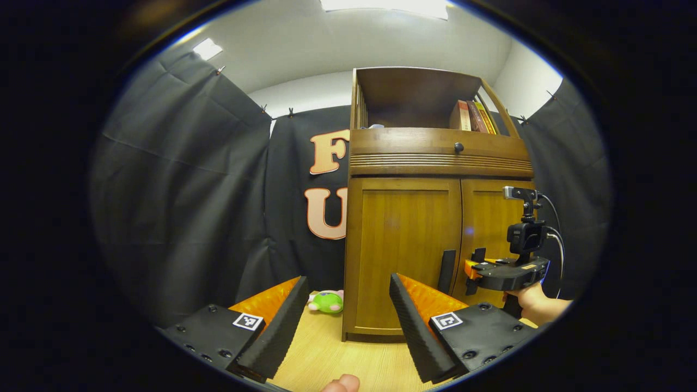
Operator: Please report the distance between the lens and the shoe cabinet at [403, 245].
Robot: 38.8 cm
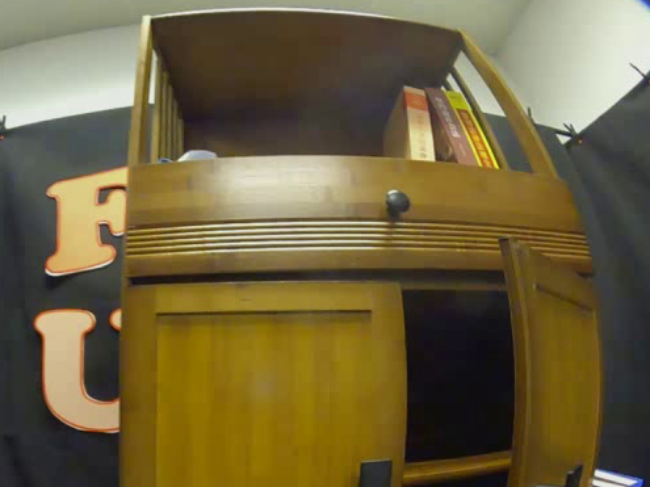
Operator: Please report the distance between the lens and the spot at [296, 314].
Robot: 40.8 cm
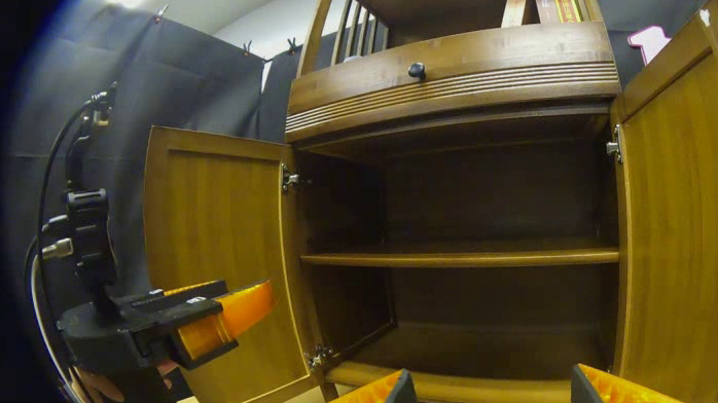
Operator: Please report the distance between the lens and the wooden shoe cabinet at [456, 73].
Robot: 45.0 cm
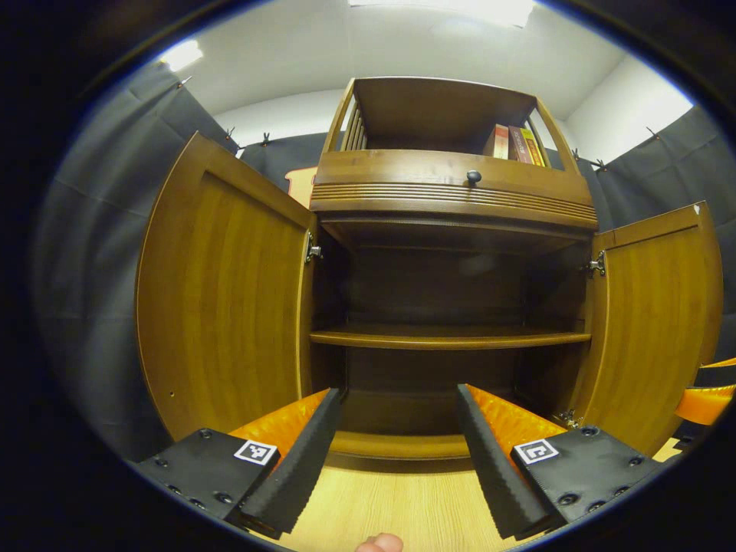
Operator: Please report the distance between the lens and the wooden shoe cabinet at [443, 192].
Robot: 38.6 cm
